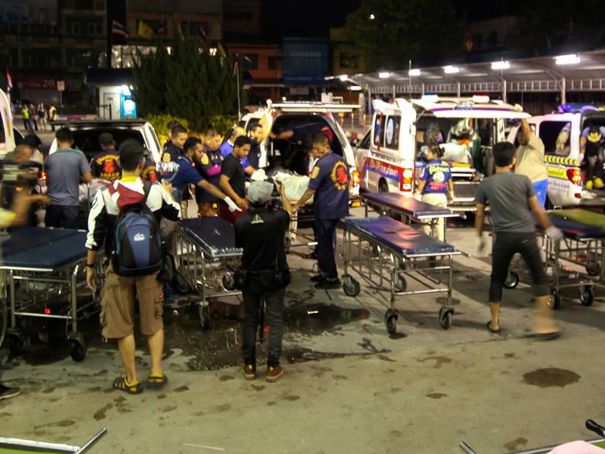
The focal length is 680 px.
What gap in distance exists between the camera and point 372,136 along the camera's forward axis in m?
12.8

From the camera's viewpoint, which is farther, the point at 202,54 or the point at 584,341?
the point at 202,54

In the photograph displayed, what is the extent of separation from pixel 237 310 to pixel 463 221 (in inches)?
258

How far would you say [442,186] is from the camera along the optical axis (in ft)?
30.8

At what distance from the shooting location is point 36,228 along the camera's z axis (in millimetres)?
7151

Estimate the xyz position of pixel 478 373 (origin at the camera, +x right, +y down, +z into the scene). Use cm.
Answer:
(149, 124, 589)

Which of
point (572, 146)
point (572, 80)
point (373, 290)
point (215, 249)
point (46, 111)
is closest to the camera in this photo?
point (215, 249)

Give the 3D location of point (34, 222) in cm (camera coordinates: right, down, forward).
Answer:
(-343, -5, 866)

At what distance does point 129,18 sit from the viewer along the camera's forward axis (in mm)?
70640

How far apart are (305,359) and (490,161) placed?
7.99m

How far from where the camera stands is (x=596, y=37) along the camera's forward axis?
34.8 m

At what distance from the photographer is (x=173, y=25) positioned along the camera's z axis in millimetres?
70908

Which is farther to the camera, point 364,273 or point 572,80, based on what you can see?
point 572,80

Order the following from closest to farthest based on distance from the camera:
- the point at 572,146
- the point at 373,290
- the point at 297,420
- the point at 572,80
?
the point at 297,420 < the point at 373,290 < the point at 572,146 < the point at 572,80

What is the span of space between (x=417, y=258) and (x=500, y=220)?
87 cm

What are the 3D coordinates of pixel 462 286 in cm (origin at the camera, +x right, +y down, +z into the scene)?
(201, 74, 869)

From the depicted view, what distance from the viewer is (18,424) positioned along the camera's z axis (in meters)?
4.85

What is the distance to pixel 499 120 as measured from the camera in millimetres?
13517

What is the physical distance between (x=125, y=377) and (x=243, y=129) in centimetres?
653

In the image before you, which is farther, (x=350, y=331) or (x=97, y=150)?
(x=97, y=150)

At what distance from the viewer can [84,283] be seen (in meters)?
7.37

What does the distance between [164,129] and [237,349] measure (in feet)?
42.3

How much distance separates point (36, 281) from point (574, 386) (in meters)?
4.95
